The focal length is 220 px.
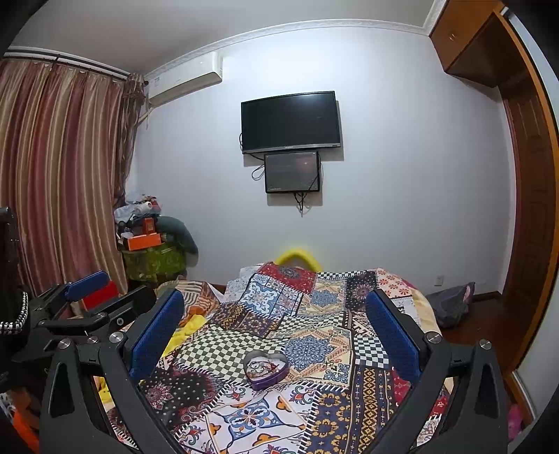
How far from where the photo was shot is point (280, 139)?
1.465 metres

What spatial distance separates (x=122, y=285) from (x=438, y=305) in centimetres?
258.6

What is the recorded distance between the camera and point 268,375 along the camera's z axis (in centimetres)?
38.2

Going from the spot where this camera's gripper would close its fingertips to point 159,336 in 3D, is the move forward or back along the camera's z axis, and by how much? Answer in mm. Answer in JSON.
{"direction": "back", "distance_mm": 47}

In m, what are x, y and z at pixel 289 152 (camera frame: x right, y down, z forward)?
(0.121, -0.562, 1.471)

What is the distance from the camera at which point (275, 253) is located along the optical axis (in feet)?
5.615

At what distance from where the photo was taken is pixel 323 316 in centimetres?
67.0

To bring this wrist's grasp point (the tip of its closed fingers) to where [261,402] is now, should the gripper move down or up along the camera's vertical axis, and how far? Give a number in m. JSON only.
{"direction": "down", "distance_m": 0.272}

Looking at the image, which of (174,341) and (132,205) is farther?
(132,205)

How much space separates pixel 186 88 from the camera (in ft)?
5.274

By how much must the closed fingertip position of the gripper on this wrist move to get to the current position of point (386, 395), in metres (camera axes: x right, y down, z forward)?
(0.217, 0.280, 0.149)

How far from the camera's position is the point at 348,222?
1.513m

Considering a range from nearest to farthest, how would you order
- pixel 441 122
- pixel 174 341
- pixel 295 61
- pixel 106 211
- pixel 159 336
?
pixel 159 336 → pixel 174 341 → pixel 441 122 → pixel 295 61 → pixel 106 211

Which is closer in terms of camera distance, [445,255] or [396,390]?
[396,390]

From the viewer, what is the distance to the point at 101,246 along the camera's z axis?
4.795ft

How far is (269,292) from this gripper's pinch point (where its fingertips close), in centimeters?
69.9

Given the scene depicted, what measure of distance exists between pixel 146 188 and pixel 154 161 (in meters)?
0.305

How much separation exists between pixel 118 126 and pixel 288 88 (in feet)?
5.632

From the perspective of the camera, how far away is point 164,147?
1831 millimetres

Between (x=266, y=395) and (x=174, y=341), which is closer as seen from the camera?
(x=266, y=395)

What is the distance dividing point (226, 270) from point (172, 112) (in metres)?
1.639

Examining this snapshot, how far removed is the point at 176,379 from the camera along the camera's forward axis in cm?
37.8

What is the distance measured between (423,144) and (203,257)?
209.8 cm

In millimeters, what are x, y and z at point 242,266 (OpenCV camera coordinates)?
(-250, 304, 1810)

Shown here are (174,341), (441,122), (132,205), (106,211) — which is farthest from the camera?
(132,205)

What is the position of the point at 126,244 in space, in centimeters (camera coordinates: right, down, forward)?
(-119.9, 11.3, 147.9)

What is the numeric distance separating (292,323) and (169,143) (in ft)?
6.397
